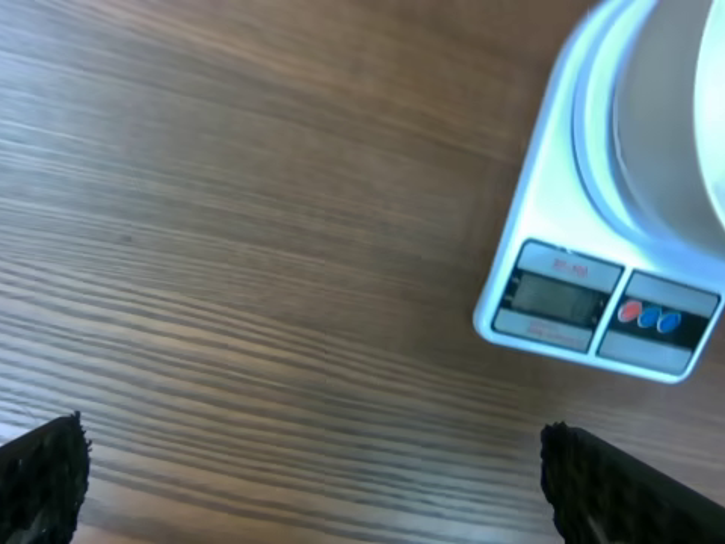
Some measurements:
Hey, how wide's the display? 20 mm
Report the depth value at the scale. 278 mm
Estimate the camera's range to the display. 272 mm
